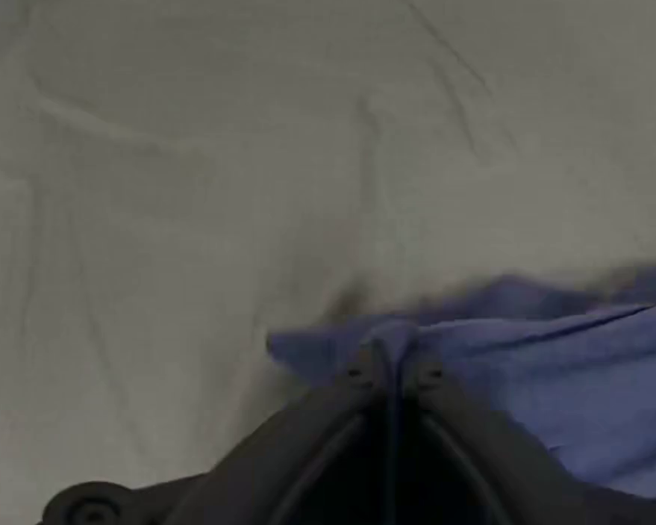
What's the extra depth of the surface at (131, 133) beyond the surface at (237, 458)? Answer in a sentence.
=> The surface at (131, 133) sits 25.8 cm further back.
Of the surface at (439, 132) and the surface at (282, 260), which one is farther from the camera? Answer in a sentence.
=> The farther one is the surface at (439, 132).
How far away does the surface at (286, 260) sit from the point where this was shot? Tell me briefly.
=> Approximately 26.1 cm.
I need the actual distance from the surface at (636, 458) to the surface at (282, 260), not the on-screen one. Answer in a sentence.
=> I get 23.3 cm.
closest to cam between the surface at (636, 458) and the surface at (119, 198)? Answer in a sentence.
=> The surface at (636, 458) is nearer.
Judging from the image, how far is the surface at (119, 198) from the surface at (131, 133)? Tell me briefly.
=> 7.3 cm
